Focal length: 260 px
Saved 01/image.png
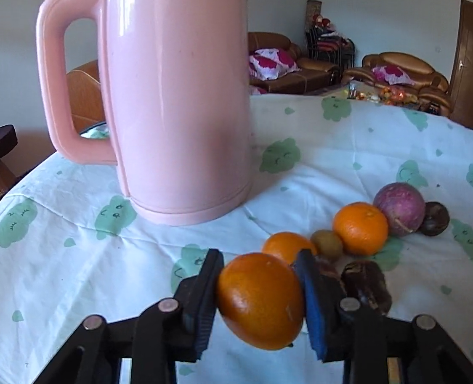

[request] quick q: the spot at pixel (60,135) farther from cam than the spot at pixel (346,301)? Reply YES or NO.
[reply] YES
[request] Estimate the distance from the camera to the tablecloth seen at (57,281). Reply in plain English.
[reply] I'd say 169mm.
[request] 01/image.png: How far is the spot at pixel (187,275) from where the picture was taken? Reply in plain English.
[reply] Somewhere near 183mm.
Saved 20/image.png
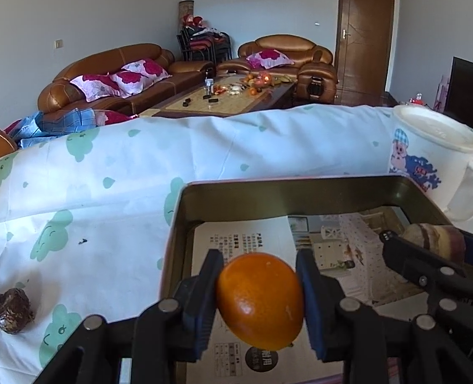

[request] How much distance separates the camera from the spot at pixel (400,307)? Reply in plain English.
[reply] That's 140mm.
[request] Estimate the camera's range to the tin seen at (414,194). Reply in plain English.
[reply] That's 187mm.
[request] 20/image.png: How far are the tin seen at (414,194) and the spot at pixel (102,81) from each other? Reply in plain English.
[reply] Around 2447mm.
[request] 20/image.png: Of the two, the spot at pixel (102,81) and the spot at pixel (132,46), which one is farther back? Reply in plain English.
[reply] The spot at pixel (132,46) is deeper.
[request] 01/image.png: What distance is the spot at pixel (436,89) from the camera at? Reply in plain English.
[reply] Somewhere near 2495mm.
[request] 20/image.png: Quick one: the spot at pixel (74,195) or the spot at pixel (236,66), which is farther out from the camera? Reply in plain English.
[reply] The spot at pixel (236,66) is the farther one.
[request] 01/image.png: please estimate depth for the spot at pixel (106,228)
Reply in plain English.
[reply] Somewhere near 222mm.
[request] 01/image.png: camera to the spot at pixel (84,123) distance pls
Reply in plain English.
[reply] It's 1156mm away.
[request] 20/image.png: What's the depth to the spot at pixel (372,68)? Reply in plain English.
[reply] 3368mm, roughly.
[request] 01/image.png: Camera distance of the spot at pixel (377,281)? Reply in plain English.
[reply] I'd say 136mm.
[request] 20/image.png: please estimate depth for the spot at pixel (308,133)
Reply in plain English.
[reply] The spot at pixel (308,133) sits about 269mm away.
